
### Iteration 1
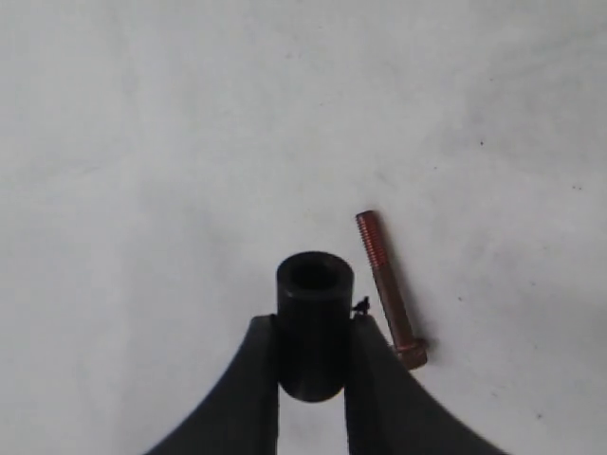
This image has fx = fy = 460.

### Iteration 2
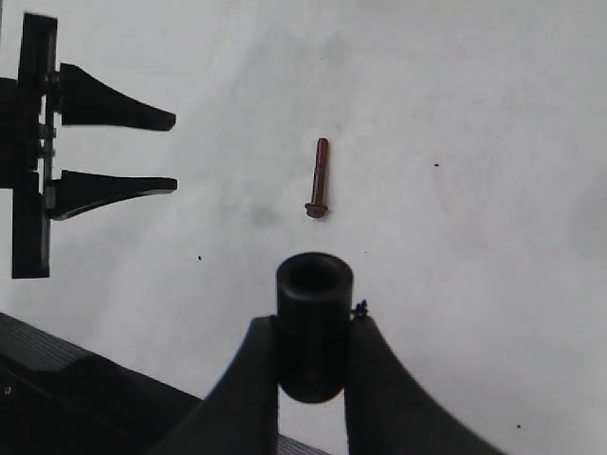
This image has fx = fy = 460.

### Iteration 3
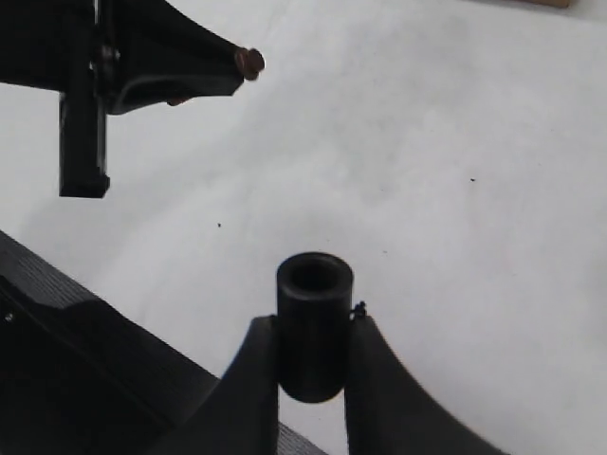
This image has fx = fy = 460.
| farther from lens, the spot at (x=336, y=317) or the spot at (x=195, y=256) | spot at (x=195, y=256) |
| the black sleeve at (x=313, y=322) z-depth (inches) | 3.9 |
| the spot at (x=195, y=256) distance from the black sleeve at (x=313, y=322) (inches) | 15.1 |
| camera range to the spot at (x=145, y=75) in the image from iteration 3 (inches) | 9.1 |
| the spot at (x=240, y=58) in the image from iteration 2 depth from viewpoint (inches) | 19.6 |
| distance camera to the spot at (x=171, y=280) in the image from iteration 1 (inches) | 12.3 |
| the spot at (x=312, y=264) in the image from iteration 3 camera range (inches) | 4.3 |
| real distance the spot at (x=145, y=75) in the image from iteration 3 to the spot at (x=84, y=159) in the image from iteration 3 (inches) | 2.1 |
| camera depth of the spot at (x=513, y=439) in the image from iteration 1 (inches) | 7.9 |
